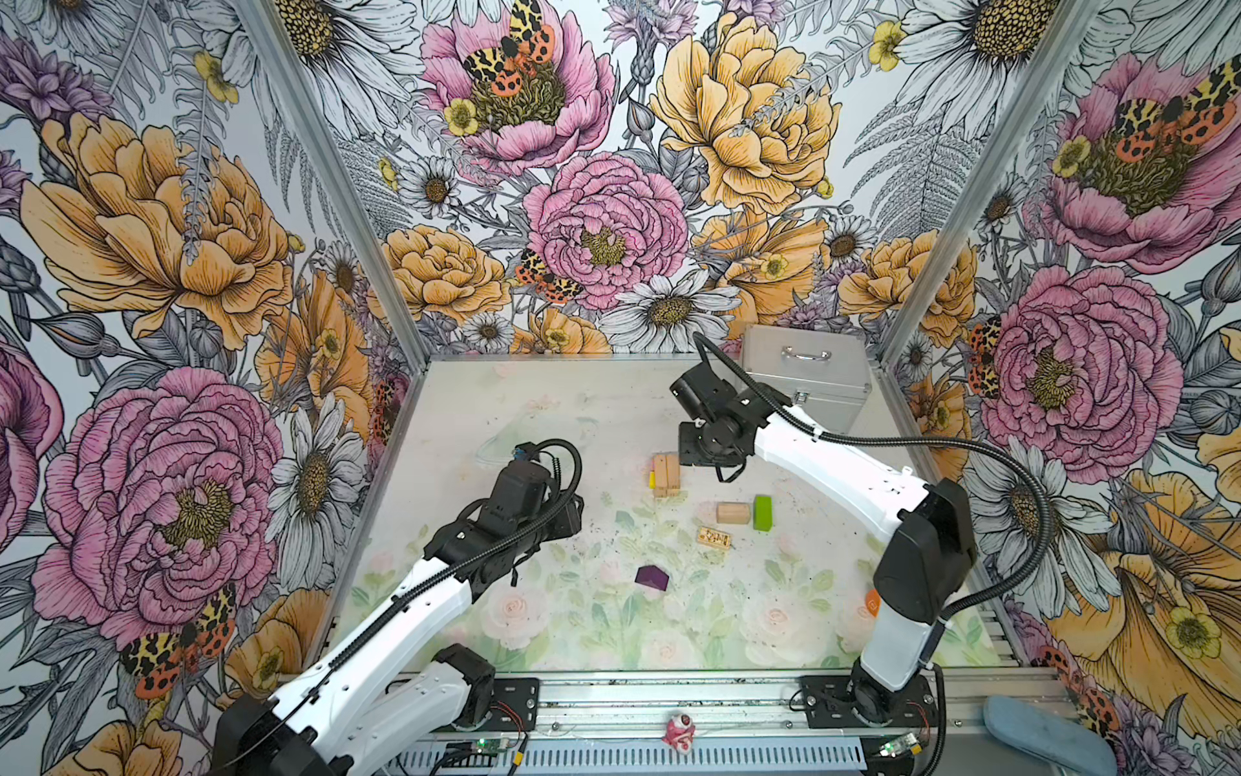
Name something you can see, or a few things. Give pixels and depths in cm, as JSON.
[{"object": "purple wood block", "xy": [655, 578], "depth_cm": 87.7}, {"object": "wide plain wood block", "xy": [728, 513], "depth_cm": 93.5}, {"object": "green wood block", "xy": [763, 507], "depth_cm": 94.5}, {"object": "cartoon printed wood block", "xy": [715, 538], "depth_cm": 91.7}]
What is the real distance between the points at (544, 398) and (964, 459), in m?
0.907
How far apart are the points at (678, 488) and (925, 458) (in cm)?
58.5
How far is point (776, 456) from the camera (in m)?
0.581
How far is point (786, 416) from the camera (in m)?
0.561
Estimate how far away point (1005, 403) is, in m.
0.892
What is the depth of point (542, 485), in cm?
62.6
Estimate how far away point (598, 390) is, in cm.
116.8
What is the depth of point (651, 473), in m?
0.989
